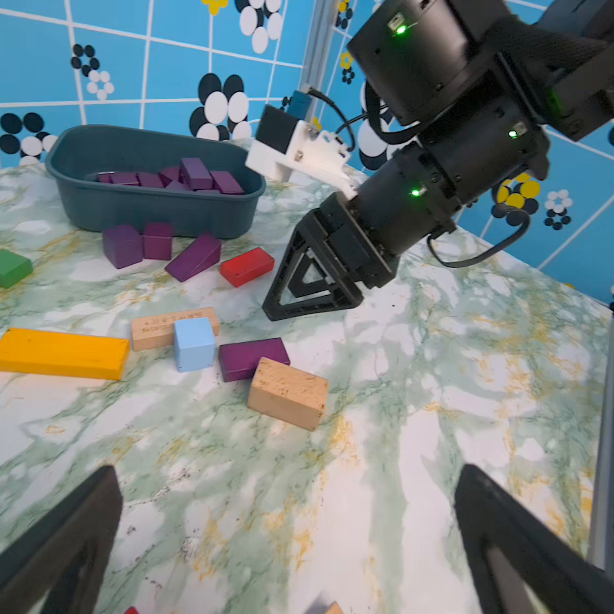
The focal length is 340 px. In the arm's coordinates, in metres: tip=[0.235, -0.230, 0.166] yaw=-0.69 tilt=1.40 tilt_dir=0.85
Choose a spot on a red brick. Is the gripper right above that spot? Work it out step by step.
Red brick: at (245, 266)
Spot straight below the gripper: below the image
Offset right in the image: about -0.015 m
Offset up in the image: about 0.286 m
Image right, in the arm's axes = (cos(yaw), sin(yaw)) = (cos(-0.69), sin(-0.69)) = (0.771, -0.637)
Image up, in the arm's axes = (-sin(yaw), cos(yaw)) = (0.637, 0.771)
Move = offset right * image right + offset up * image up = -0.015 * (0.771, -0.637) + 0.286 * (0.637, 0.771) = (0.171, 0.230) m
Target = tip + move = (0.235, -0.230) + (0.171, 0.230) = (0.406, 0.000) m
Length of the move = sqrt(0.171^2 + 0.230^2) = 0.287 m
Lined up (within 0.02 m)? 0.287 >= 0.02, so no
